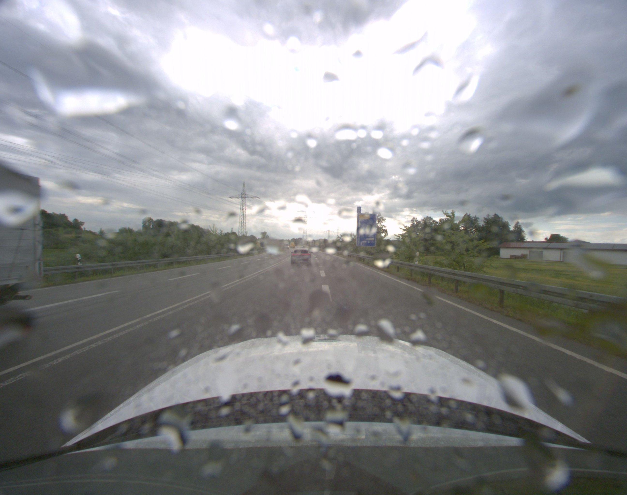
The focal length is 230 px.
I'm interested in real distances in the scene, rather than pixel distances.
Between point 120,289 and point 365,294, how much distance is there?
921 cm

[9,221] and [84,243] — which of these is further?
[84,243]

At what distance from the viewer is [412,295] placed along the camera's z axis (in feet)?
23.7

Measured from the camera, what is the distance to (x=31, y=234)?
5.59m

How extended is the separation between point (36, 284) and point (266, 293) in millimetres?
5646

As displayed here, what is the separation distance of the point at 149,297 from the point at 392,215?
30.0m

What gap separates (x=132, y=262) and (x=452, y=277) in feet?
59.3

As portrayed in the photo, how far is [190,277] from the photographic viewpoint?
40.8 feet

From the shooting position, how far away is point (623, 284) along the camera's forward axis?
861 centimetres

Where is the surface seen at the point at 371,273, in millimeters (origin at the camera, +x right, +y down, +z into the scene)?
(3107, 1571, 13570)

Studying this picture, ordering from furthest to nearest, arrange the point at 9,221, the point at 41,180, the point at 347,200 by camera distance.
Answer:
the point at 347,200 > the point at 41,180 > the point at 9,221

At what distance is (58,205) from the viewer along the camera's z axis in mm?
6145

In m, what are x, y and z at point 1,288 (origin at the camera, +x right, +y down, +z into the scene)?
(-6.91, 0.91, 5.12)

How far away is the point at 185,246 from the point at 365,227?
24599 mm

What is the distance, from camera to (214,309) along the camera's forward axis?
19.3ft

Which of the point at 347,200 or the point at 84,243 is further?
the point at 347,200

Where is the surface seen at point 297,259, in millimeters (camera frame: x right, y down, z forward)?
(-1590, 1076, 18610)

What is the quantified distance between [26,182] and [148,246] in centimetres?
2001

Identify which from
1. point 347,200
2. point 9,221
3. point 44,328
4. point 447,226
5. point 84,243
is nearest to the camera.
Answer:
point 44,328

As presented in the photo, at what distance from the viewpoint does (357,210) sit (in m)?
33.1

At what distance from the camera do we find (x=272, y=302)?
6686 millimetres

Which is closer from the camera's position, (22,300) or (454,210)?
(22,300)

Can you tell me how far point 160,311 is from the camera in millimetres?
5869
